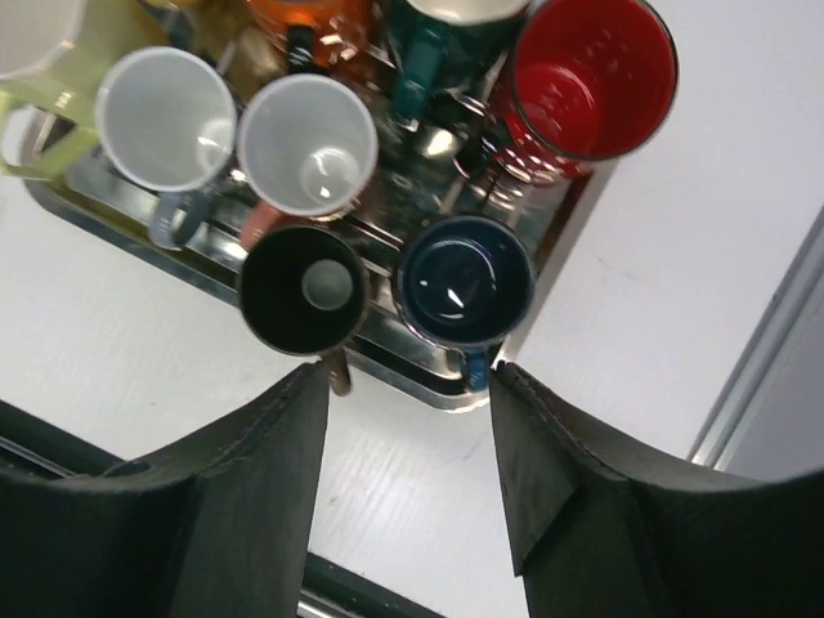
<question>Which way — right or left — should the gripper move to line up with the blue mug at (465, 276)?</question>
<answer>right</answer>
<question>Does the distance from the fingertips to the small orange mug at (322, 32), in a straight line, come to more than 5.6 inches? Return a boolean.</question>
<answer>true</answer>
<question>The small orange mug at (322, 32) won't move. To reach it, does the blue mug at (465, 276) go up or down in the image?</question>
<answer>up</answer>
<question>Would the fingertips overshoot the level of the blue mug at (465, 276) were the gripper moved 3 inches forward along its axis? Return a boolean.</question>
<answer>false</answer>
